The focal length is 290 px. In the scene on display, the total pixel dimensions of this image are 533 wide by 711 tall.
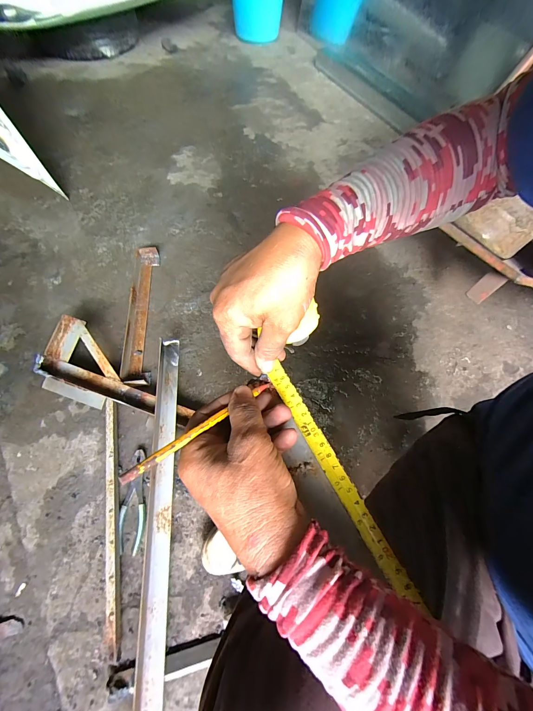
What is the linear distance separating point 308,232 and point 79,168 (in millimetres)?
1520

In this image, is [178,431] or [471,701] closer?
[471,701]

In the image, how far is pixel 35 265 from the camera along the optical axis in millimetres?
945

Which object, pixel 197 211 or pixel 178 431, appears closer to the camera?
pixel 178 431

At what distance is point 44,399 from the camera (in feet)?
2.383

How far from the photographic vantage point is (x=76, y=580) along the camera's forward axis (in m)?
0.565

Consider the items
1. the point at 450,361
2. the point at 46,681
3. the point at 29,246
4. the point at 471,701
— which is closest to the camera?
the point at 471,701

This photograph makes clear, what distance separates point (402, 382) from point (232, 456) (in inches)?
27.93

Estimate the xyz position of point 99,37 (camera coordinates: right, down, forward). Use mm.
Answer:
(-1030, -1958, 1765)

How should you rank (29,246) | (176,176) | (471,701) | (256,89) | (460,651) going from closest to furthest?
1. (471,701)
2. (460,651)
3. (29,246)
4. (176,176)
5. (256,89)

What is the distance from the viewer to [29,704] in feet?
1.625

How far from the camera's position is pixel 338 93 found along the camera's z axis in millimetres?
1464

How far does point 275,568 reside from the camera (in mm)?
156

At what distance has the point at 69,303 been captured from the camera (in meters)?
0.874

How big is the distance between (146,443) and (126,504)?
0.131 meters

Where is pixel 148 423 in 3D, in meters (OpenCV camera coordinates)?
(-0.293, 0.168, 0.708)

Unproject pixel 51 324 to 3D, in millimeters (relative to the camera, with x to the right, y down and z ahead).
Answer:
(-622, -91, 829)

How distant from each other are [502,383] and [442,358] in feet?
0.531

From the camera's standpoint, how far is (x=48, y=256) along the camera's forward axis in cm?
96.3

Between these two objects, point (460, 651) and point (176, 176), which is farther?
point (176, 176)

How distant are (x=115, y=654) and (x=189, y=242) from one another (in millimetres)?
1054

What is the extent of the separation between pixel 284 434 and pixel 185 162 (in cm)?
141.0

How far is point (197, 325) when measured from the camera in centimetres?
84.5
